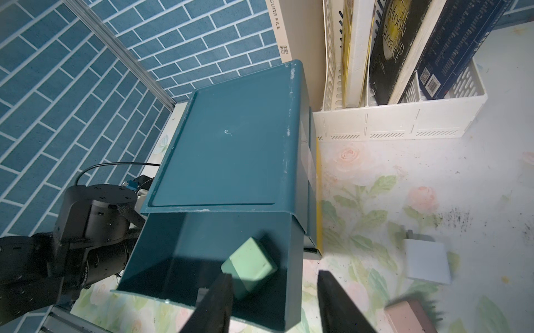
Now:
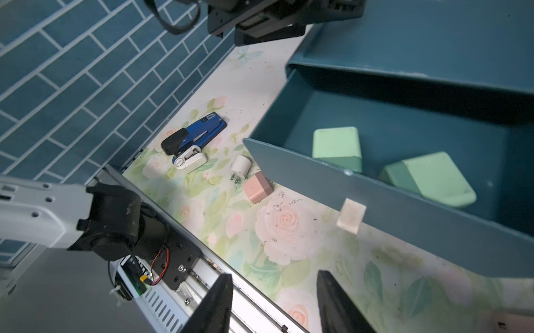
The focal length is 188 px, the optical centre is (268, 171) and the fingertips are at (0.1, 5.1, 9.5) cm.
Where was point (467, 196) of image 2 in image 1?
[265, 268]
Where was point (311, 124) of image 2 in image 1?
[189, 241]
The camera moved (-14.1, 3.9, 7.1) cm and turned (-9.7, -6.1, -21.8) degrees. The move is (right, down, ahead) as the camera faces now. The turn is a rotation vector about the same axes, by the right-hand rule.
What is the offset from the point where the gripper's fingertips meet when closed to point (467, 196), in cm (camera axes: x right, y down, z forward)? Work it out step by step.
Same point in image 1: (265, 268)
Lens distortion: small
Without the rotation = (265, 268) rotated by (9.7, 6.1, 21.8) degrees = (257, 227)
Shift in x = 257 - 467 = -210 px
Pixels from centre = 257 - 268 = -11 px
Depth = (focal length * move right - pixels from centre * move ahead) / shift = (188 * (-14.1) - (-11) * 7.1) / (-210) = (-2650.8 - (-78.1)) / (-210) = -2572.7 / (-210) = 12.3 cm
Right of the camera ~ 13.1 cm
Down from the camera ~ 1.5 cm
From the fingertips = (right, down, depth) - fingertips = (13.1, 1.5, 12.3) - (0.1, 5.1, 9.5) = (13.0, -3.6, 2.8) cm
Between the fingers? no
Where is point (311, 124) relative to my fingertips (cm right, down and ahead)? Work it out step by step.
Same point in image 1: (189, 241)
Lens distortion: small
Without the rotation = (189, 241) rotated by (9.7, 6.1, 21.8) degrees = (201, 178)
Shift in x = 201 - 311 = -110 px
Pixels from centre = 201 - 268 = -67 px
Depth = (focal length * move right - pixels from centre * move ahead) / shift = (188 * (-14.1) - (-67) * 7.1) / (-110) = (-2650.8 - (-475.7)) / (-110) = -2175.1 / (-110) = 19.8 cm
Right of the camera ~ 4.6 cm
Down from the camera ~ -4.6 cm
From the fingertips = (right, down, depth) - fingertips = (4.6, -4.6, 19.8) - (0.1, 5.1, 9.5) = (4.5, -9.7, 10.3) cm
Between the fingers? no
